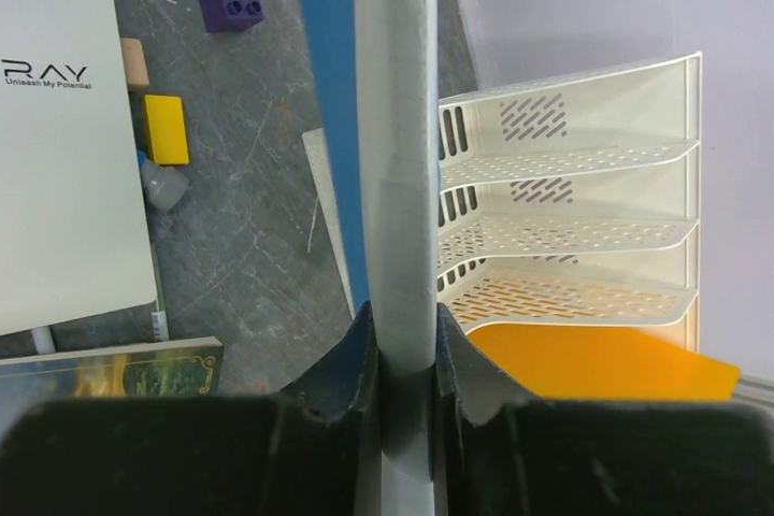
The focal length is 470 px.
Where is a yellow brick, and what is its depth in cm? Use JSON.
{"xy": [163, 117], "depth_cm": 34.4}
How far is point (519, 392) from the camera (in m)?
0.078
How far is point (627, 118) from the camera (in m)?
0.479
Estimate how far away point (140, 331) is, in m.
0.357
